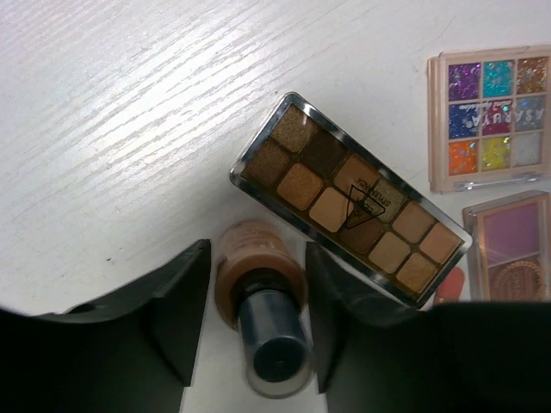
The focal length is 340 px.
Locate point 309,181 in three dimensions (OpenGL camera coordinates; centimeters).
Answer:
(2.0, 1.4, -17.0)

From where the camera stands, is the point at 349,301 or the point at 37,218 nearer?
the point at 349,301

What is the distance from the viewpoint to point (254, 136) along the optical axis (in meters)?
0.164

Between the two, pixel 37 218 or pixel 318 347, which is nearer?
pixel 318 347

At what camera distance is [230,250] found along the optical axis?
0.462ft

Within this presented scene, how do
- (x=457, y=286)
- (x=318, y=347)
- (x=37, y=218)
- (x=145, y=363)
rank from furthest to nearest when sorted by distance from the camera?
1. (x=457, y=286)
2. (x=37, y=218)
3. (x=318, y=347)
4. (x=145, y=363)

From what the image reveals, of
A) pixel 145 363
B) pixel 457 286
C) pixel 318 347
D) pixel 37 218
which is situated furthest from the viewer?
pixel 457 286

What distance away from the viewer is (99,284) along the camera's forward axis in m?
0.171

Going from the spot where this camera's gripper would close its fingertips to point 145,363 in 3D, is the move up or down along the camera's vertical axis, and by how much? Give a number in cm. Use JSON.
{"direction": "down", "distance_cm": 1.7}

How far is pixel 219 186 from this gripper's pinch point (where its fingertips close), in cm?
3.9

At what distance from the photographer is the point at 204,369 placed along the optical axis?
0.188 metres

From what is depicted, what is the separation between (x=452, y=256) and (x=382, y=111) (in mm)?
90

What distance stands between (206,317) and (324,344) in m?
0.104

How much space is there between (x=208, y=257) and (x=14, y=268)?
10.3cm

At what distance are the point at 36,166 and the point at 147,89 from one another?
0.063m

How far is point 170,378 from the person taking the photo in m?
0.090

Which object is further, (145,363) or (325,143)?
(325,143)

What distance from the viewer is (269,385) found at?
0.093 metres

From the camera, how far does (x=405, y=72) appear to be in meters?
0.170

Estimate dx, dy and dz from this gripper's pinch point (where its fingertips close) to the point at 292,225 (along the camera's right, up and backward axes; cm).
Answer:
(1.7, 0.8, -2.7)

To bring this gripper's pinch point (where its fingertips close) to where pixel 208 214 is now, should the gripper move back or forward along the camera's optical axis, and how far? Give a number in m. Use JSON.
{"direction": "forward", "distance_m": 0.022}

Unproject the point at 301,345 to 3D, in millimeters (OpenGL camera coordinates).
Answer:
(9, -37, -92)

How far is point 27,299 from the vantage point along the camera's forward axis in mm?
168

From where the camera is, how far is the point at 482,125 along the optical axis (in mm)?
176

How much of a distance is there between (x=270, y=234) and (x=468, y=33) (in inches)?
5.66

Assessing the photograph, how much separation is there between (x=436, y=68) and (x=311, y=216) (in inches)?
3.80

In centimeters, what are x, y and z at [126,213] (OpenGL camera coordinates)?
(-7.0, -0.2, -16.6)
